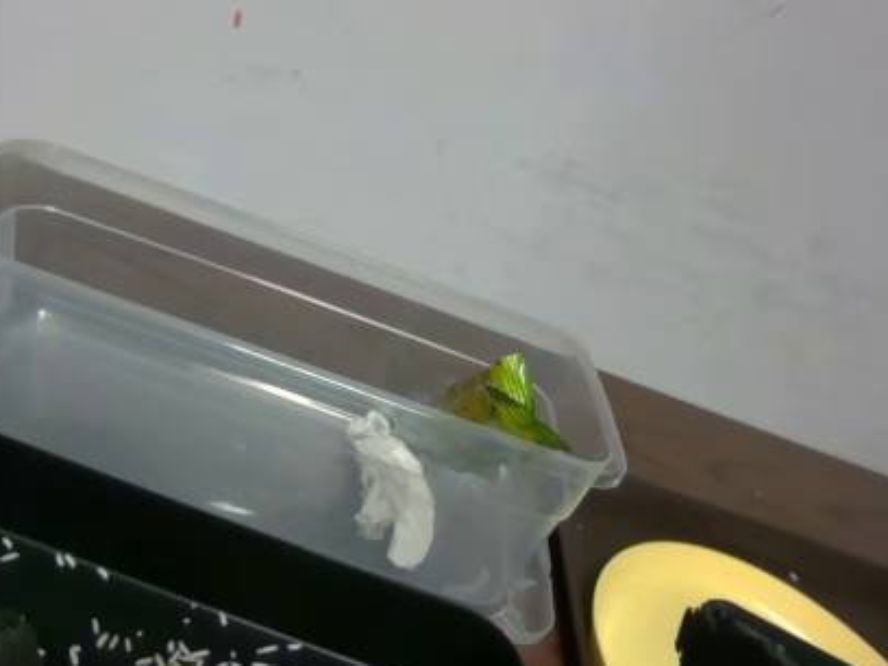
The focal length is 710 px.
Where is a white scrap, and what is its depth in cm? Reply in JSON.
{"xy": [397, 503], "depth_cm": 29.9}
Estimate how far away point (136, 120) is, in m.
0.564
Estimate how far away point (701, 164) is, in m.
0.525
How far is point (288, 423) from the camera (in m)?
0.280
